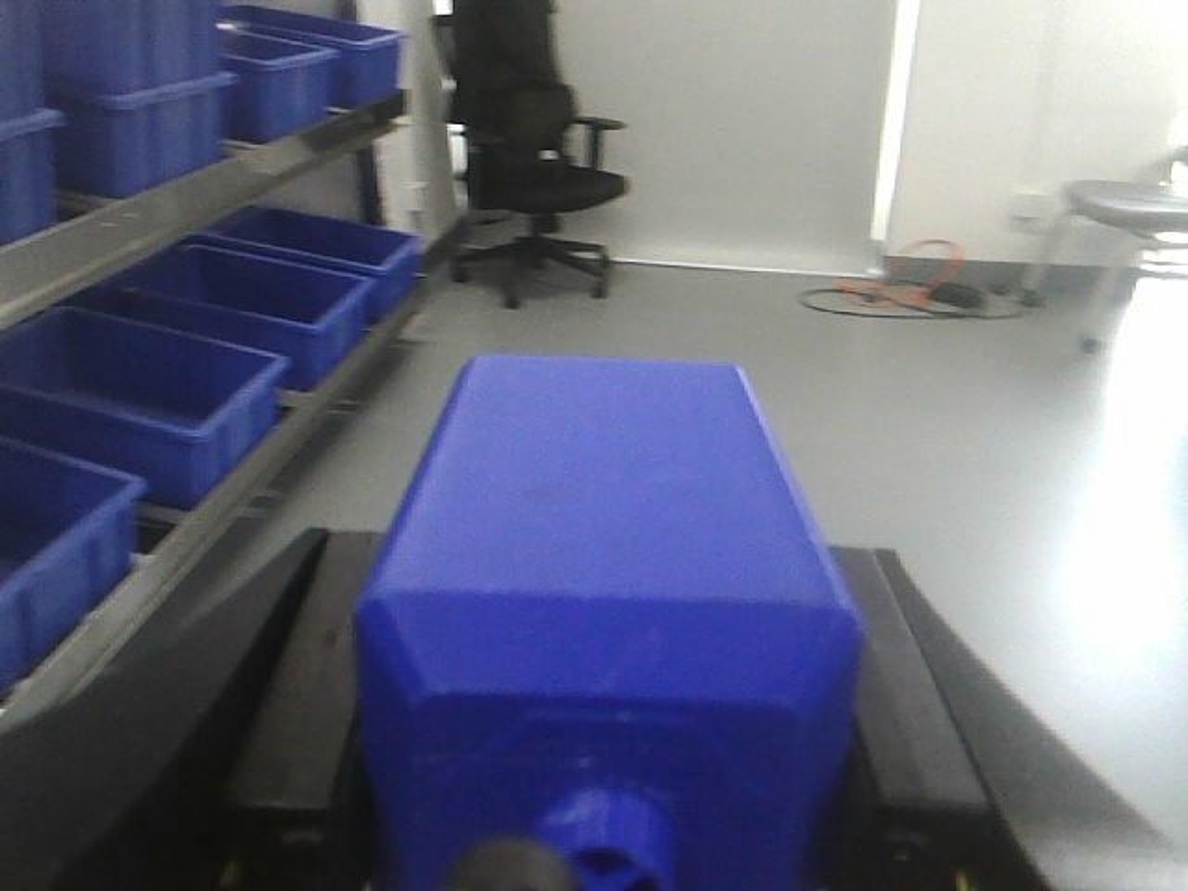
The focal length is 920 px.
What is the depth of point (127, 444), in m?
1.670
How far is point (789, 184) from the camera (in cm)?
348.0
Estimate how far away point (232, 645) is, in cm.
8.7
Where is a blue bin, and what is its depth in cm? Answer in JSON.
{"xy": [138, 394], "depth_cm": 203.2}
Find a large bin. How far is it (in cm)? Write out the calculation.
Location: (607, 630)
Opposite edges: (357, 623), (860, 623)
Apparent size = 860 - 357 = 503 px
True size: about 4.3 cm
Distance = focal length * true size / apparent size = 920 * 4.3 / 503 = 7.9 cm
